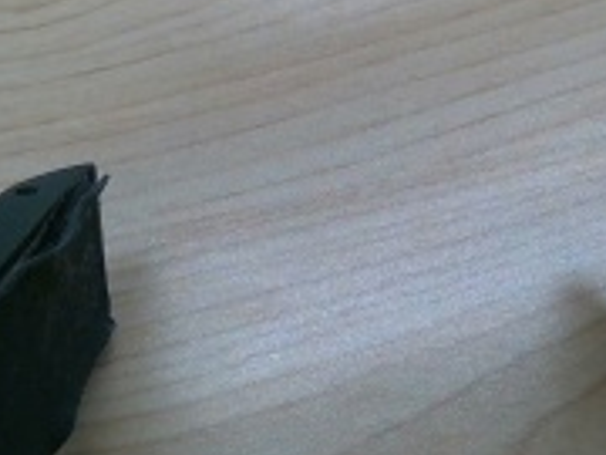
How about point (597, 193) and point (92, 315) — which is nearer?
point (92, 315)

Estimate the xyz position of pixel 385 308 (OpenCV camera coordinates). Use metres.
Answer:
(0.012, 0.012, 0.107)

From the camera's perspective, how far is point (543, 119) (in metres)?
0.121

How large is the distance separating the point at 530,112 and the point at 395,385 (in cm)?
5.2

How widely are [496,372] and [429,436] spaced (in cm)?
1.3

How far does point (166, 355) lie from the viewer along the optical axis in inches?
4.09

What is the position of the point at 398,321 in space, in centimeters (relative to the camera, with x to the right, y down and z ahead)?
(1.4, 1.4, 10.6)

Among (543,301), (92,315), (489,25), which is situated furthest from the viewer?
(489,25)

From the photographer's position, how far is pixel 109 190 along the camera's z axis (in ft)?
0.376

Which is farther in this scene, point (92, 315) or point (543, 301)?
point (543, 301)

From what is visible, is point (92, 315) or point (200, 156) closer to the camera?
point (92, 315)

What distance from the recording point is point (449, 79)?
0.124 m

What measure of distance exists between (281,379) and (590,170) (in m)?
0.059

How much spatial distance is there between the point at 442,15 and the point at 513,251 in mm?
46

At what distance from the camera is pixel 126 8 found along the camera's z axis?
12.9 cm

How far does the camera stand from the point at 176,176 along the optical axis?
4.55 inches

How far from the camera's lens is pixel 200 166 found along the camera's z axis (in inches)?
4.59

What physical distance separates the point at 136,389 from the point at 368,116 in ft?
0.184

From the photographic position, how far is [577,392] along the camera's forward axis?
10.2cm

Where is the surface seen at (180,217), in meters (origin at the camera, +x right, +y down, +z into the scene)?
(-0.019, -0.002, 0.113)

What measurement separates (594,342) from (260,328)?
0.048 meters

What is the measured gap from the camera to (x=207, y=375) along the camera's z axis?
0.103 meters

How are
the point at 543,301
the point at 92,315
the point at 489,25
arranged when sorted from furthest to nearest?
the point at 489,25 → the point at 543,301 → the point at 92,315
